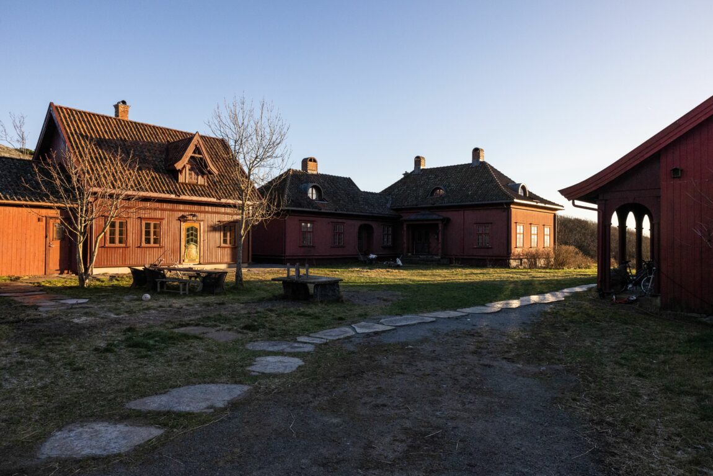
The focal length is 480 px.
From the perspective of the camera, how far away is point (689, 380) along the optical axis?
5.38 meters

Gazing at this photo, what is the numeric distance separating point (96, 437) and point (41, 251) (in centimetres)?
1652

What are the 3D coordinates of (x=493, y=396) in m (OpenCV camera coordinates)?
(1.38, 1.59, 4.87)

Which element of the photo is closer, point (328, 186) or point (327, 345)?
point (327, 345)

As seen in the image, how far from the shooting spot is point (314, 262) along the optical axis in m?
27.9

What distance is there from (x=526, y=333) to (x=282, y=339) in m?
4.11

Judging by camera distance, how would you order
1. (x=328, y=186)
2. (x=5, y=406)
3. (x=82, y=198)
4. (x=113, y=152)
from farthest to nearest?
(x=328, y=186) → (x=113, y=152) → (x=82, y=198) → (x=5, y=406)

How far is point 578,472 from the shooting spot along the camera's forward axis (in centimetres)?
324

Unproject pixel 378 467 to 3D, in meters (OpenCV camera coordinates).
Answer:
(0.15, 1.54, 3.27)

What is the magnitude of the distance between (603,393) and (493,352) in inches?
75.8

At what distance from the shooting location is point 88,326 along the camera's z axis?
26.2ft

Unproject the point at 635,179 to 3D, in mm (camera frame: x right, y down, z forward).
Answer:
(6555, -1385, 11406)

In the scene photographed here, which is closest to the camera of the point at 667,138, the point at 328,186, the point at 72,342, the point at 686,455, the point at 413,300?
the point at 686,455

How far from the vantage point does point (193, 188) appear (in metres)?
21.4

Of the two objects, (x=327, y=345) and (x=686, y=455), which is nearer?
(x=686, y=455)

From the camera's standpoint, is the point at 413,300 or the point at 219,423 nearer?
the point at 219,423

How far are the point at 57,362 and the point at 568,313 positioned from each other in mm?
9227

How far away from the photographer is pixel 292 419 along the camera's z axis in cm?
412

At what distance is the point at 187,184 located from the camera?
2145cm

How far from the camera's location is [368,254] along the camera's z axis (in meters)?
31.6

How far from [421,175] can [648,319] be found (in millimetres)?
26106

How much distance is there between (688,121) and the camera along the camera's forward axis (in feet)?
32.2

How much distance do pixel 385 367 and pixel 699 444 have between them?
124 inches
